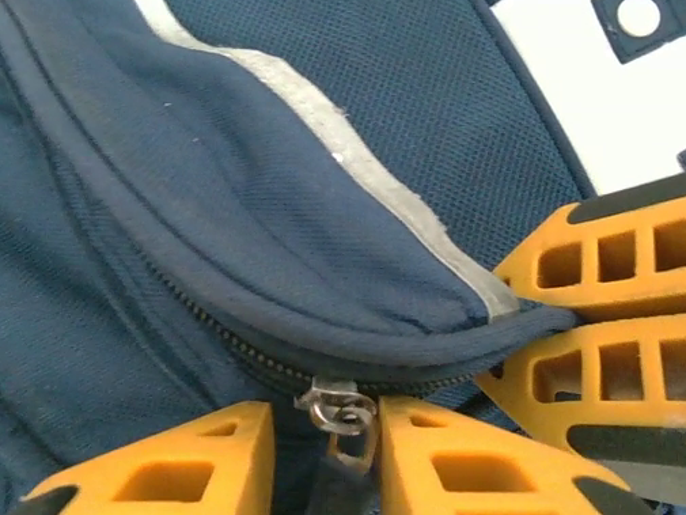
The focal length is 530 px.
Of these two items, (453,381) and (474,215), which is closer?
(453,381)

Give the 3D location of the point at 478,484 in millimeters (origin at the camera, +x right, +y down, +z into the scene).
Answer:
(19, 31, 76)

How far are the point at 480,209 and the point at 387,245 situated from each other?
45mm

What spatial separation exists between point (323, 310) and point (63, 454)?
69mm

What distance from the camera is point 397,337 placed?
84 mm

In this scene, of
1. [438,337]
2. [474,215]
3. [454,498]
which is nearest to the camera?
[454,498]

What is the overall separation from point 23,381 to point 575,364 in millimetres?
106

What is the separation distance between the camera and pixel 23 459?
0.109m

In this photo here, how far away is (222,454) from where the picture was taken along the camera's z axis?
0.072 metres

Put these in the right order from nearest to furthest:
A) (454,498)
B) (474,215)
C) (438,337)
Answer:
(454,498) → (438,337) → (474,215)

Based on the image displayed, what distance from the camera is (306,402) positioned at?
87 mm

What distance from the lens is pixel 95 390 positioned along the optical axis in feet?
0.349

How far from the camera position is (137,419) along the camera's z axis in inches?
4.22

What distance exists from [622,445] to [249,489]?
5.4cm

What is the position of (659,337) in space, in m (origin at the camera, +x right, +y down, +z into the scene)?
(0.045, 0.011, 0.079)

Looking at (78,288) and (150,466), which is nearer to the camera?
(150,466)

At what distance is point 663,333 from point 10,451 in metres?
0.123

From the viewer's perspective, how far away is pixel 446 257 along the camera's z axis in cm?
9.5

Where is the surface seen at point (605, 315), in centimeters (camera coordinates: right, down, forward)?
(4.2, 0.9, 8.8)

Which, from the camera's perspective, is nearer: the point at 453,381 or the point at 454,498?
the point at 454,498

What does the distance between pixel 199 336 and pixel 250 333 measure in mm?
18

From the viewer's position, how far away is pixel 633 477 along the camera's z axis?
8.2cm

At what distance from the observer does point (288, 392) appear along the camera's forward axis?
94mm
